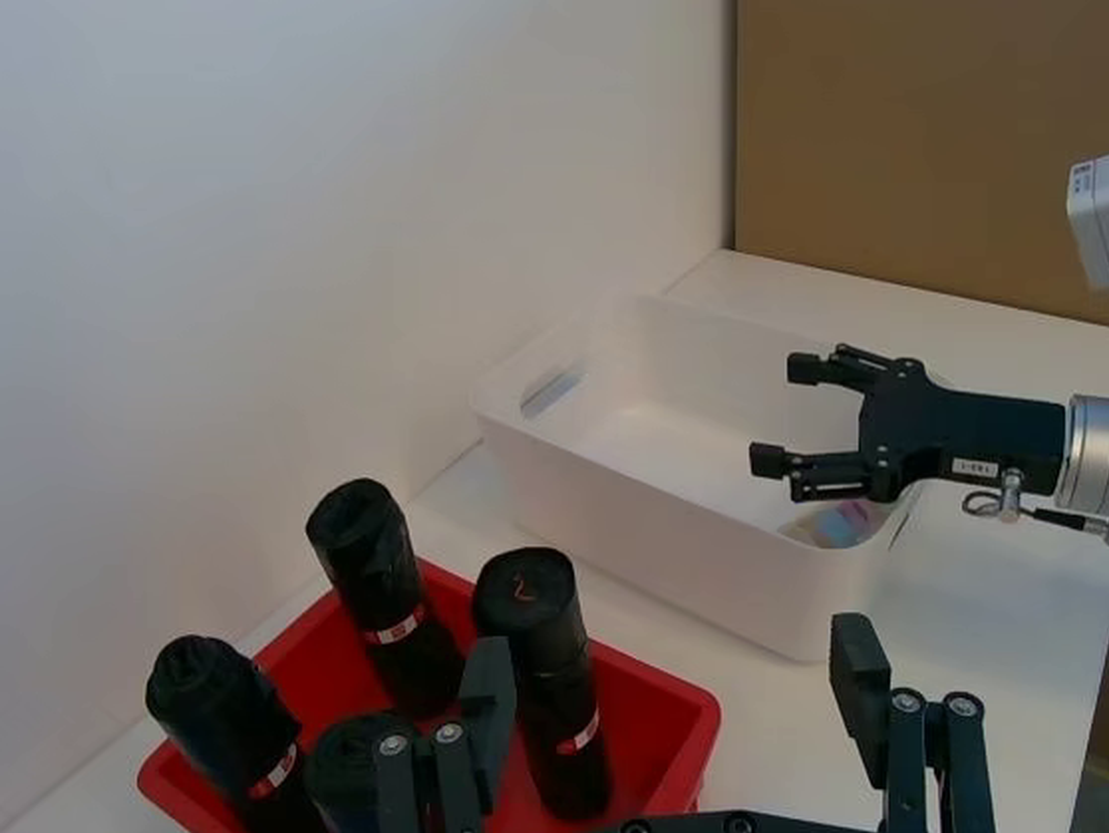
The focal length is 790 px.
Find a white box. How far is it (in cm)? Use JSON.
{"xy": [621, 424], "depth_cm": 68.8}
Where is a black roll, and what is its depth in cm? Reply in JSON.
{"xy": [209, 698], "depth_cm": 31.6}
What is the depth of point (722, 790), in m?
0.427
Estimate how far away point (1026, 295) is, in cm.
81.6
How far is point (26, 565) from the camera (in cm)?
40.4
